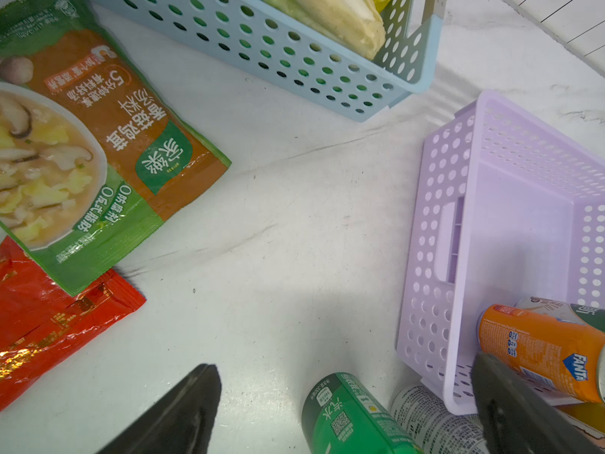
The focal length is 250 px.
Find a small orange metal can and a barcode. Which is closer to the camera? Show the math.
Small orange metal can: at (564, 355), depth ≈ 22.7 cm
Barcode: at (531, 374), depth ≈ 25.4 cm
Compare the depths: 22.7 < 25.4
Closer to the camera: small orange metal can
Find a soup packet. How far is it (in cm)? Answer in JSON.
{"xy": [80, 161], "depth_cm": 16.1}
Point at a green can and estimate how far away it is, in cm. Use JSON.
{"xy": [347, 423], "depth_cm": 18.3}
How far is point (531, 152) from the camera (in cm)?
28.7
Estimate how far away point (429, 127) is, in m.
0.30
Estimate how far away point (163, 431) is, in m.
0.07
